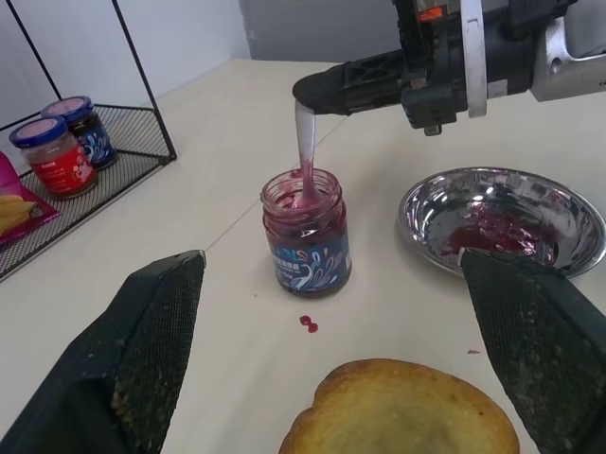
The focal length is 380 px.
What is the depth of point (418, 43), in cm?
20.0
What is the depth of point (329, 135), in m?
0.470
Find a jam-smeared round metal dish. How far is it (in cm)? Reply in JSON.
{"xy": [499, 210], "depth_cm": 30.6}
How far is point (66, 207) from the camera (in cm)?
41.7
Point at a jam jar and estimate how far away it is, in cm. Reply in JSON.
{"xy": [308, 240], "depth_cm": 23.5}
